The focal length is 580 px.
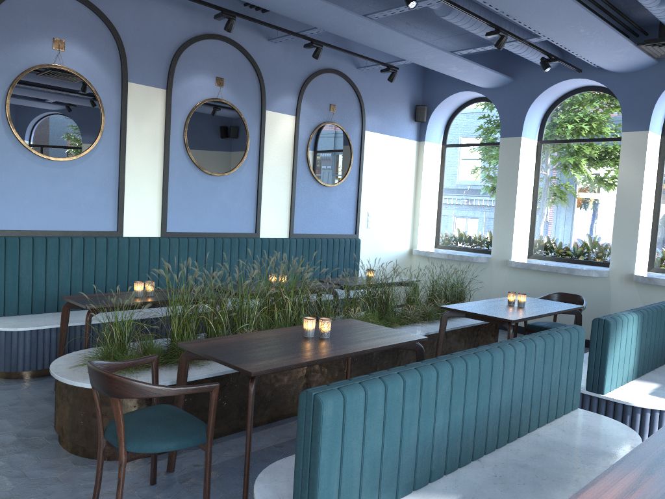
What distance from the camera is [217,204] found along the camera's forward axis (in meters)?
6.54

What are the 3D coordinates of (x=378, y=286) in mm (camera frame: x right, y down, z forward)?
(445, 358, 5526)

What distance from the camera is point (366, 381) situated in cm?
209

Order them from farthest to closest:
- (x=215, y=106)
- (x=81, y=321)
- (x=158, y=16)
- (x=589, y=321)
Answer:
(x=589, y=321) > (x=215, y=106) > (x=158, y=16) > (x=81, y=321)

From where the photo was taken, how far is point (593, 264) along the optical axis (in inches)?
302

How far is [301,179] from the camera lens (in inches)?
291

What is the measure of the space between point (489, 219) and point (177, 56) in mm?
5114

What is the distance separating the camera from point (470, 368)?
8.29 ft

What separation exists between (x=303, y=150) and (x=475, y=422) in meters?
5.30

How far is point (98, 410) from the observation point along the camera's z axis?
107 inches

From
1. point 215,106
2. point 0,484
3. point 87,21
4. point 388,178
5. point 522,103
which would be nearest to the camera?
point 0,484

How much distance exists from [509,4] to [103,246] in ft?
14.1

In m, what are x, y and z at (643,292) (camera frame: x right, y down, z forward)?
(3.68, 0.50, 6.80)

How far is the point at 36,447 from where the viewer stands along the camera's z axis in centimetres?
352

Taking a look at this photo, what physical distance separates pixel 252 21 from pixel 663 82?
4.71 metres

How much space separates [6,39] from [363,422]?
15.4 feet

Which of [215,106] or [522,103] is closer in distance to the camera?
[215,106]

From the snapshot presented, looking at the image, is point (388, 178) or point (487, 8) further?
point (388, 178)

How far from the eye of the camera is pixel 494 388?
106 inches

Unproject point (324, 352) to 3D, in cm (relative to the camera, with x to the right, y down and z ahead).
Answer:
(-5, 58, 324)

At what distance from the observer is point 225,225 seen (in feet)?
21.8

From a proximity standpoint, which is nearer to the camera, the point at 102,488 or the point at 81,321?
the point at 102,488

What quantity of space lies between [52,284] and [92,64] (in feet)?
6.84
